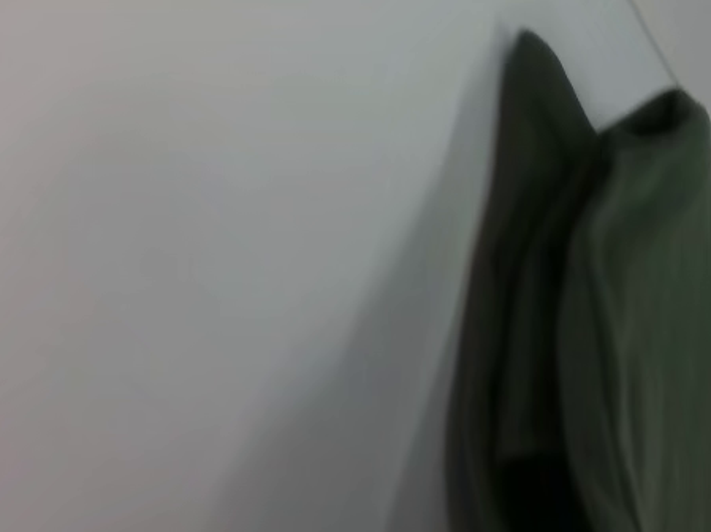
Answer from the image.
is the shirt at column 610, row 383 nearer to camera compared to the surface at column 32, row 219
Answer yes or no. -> No.
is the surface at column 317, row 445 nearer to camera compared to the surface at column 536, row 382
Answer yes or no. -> Yes.
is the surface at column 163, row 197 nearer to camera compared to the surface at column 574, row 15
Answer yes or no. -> Yes.
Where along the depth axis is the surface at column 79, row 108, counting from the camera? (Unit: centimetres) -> Approximately 16.3 centimetres.
